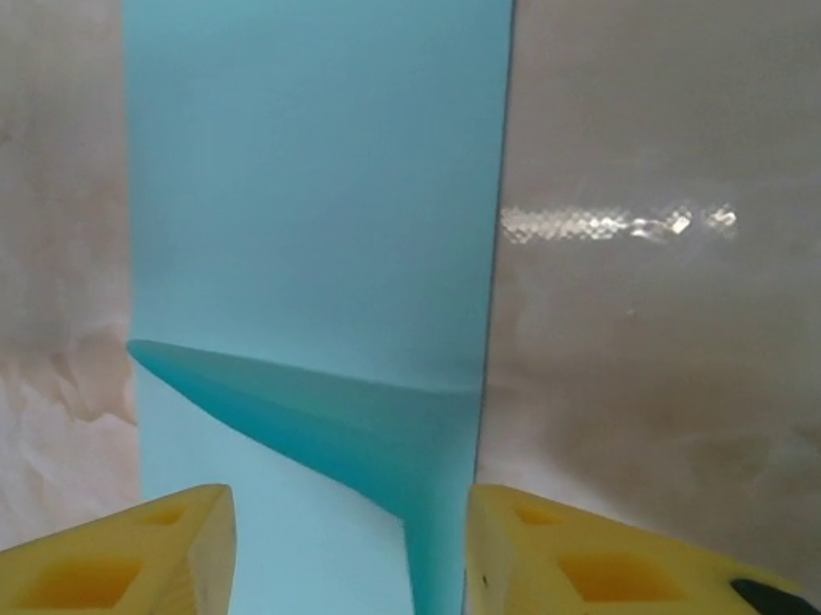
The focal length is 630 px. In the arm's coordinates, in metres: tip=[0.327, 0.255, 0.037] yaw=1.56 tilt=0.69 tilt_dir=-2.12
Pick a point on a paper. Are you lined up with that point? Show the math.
Paper: at (318, 39)
Spot straight below the gripper: (435, 454)
Error right in the image: about -0.025 m
Error up in the image: about 0.077 m
Image right, in the arm's axes = (cos(yaw), sin(yaw)) = (cos(1.56), sin(1.56)) = (0.011, 1.000)
Image up, in the arm's axes = (-sin(yaw), cos(yaw)) = (-1.000, 0.011)
Move = error right * image right + error up * image up = -0.025 * (0.011, 1.000) + 0.077 * (-1.000, 0.011) = (-0.077, -0.024) m
New position = tip + move = (0.327, 0.255) + (-0.077, -0.024) = (0.250, 0.231) m
Length of the move = sqrt((-0.077)^2 + (-0.024)^2) = 0.081 m
Lined up (within 0.02 m)? 0.081 >= 0.02, so no
